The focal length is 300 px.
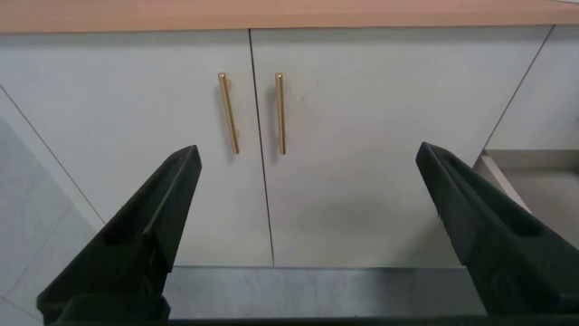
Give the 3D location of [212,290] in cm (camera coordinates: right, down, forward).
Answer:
(-23.9, 38.8, 92.4)

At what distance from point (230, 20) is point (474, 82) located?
370 mm

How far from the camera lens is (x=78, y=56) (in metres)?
0.417

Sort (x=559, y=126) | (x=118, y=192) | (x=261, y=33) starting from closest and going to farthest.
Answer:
(x=261, y=33) < (x=559, y=126) < (x=118, y=192)

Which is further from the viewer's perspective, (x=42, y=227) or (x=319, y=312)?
(x=319, y=312)

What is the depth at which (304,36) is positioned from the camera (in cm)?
39.6

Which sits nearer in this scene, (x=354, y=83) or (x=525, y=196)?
(x=354, y=83)

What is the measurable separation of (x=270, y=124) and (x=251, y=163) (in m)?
0.100

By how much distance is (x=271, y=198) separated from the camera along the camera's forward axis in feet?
2.101

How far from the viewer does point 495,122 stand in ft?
1.653

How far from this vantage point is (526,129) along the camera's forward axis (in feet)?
1.693

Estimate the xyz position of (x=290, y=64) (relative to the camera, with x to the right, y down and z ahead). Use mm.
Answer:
(3, -146, 425)

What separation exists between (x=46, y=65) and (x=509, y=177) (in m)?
0.966

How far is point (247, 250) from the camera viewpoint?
2.609 ft

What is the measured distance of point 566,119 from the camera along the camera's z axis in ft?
1.649

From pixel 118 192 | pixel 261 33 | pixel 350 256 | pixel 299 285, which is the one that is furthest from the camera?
pixel 299 285

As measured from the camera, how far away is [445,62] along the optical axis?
0.424 m

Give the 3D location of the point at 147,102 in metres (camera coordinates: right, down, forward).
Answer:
(-0.226, -0.101, 0.470)

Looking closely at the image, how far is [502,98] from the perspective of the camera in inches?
18.50

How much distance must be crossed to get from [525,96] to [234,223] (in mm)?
611

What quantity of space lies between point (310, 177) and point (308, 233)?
0.200m

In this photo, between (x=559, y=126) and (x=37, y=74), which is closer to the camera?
(x=37, y=74)

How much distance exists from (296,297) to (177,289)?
14.63 inches
